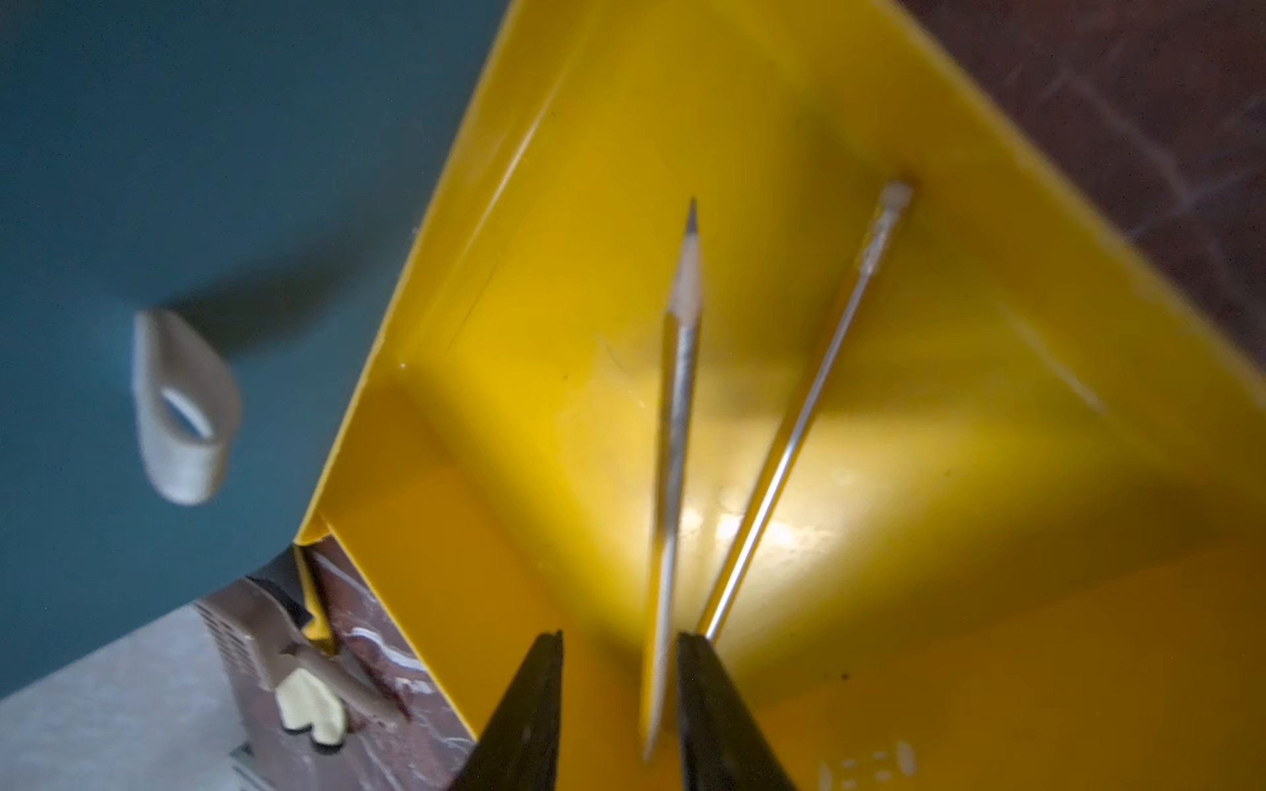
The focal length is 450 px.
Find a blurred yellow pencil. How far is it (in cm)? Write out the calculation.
Position in the image: (679, 410)
Endpoints: (644, 756), (692, 202)
Size in pixels = √((692 - 644)² + (756 - 202)²) = 556 px
True size ≈ 18.5 cm
Distance from the camera = focal length × true size / size in pixels = 450 × 18.5 / 556 = 15.0 cm
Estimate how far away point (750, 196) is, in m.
0.12
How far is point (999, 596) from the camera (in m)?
0.12
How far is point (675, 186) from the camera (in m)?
0.13
